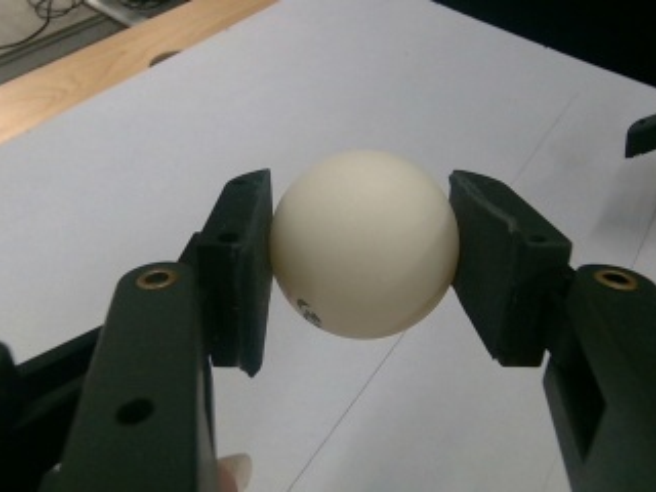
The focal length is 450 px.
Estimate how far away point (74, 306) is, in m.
0.241
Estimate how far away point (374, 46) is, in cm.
42.6
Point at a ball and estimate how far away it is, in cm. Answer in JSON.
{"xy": [365, 242], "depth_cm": 9.7}
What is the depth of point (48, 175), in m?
0.297
